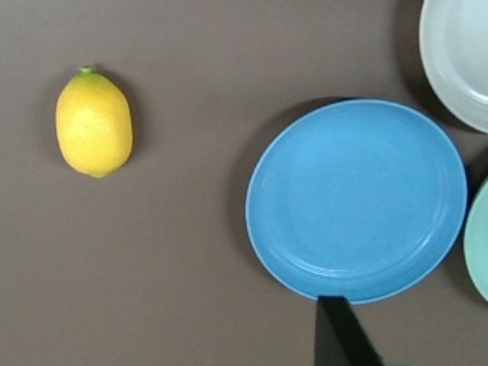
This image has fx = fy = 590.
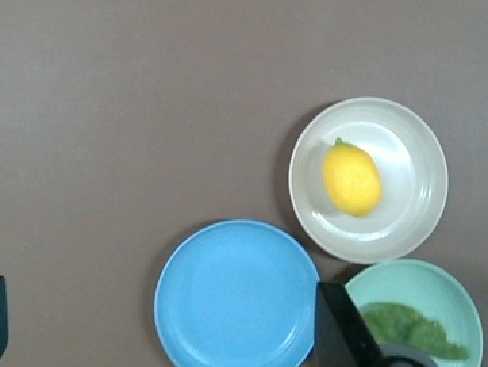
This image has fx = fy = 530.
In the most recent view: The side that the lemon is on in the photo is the right.
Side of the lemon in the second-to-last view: left.
